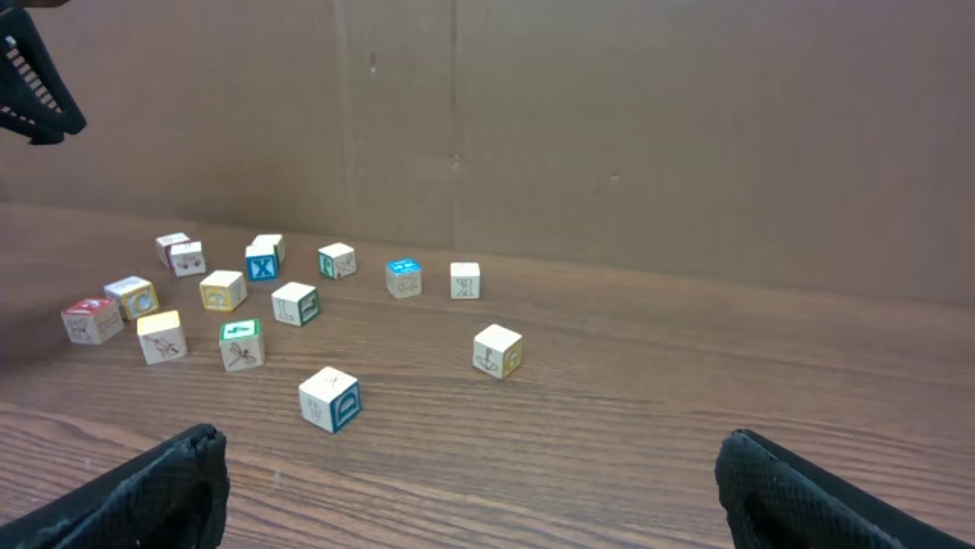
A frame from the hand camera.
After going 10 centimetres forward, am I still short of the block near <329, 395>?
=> yes
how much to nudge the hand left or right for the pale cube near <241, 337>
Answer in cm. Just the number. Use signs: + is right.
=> -19.9
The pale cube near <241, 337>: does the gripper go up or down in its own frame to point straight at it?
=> down
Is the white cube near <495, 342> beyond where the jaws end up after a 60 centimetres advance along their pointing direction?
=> no
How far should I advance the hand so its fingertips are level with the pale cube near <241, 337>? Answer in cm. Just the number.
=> 26.9
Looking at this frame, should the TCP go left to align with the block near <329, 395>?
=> yes
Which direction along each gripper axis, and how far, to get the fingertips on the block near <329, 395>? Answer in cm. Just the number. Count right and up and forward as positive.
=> [-10.7, -14.8, 20.2]
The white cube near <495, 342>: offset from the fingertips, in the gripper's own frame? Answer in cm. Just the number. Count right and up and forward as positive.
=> [0.9, -14.9, 27.4]
